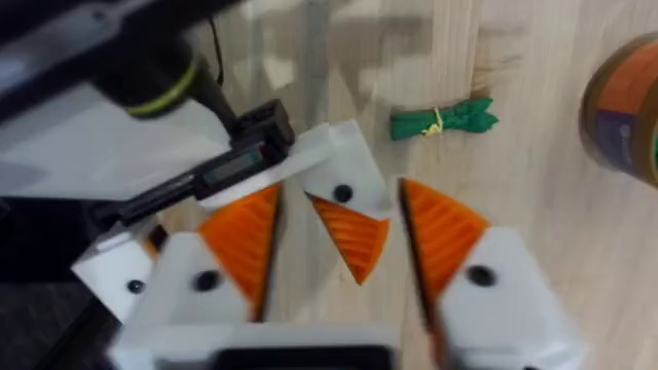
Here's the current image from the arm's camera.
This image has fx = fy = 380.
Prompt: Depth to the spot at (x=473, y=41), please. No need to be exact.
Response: Approximately 35 centimetres.

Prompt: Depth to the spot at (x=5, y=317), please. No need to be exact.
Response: Approximately 148 centimetres.

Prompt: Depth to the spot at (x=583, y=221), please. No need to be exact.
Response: Approximately 42 centimetres.

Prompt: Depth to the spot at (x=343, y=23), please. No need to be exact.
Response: Approximately 34 centimetres.

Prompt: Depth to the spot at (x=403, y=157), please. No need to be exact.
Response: Approximately 38 centimetres.

